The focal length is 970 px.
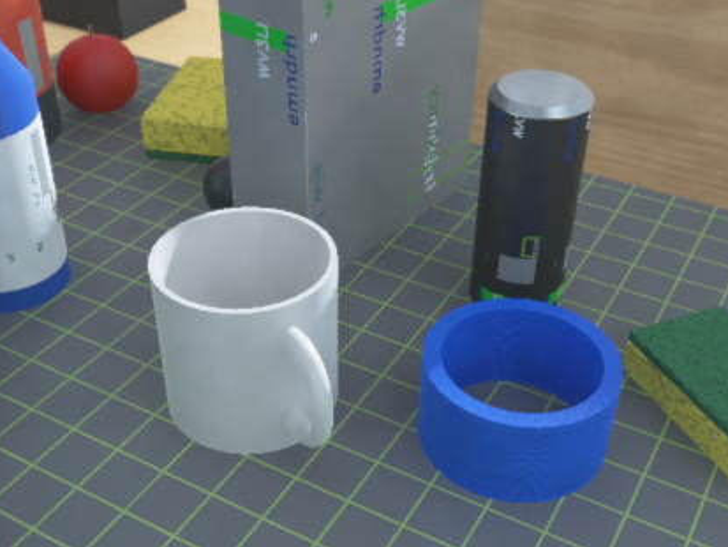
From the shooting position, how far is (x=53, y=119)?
720mm

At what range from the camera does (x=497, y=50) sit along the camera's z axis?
1.083 metres

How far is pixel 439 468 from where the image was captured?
457mm

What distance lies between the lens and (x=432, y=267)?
0.597 m

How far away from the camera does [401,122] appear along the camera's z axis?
0.584 metres

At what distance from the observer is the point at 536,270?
20.71 inches

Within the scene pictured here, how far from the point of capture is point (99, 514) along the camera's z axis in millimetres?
433

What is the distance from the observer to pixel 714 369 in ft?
1.581

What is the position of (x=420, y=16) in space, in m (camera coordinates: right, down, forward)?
(0.032, -0.146, 0.559)

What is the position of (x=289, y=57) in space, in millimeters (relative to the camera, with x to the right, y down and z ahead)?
(-38, -110, 498)

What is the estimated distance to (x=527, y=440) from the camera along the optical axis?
0.420 meters

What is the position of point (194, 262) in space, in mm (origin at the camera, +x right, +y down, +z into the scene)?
(-86, -6, 489)
